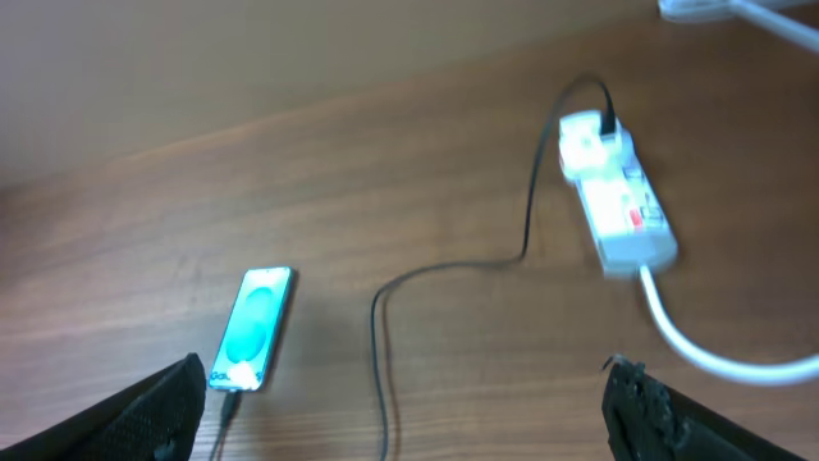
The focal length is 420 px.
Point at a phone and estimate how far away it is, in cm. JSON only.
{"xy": [260, 305], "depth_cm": 48.3}
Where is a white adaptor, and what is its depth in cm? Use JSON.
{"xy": [635, 242], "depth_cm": 38.6}
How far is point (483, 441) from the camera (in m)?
0.345
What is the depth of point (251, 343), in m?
0.455
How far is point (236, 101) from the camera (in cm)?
71.8
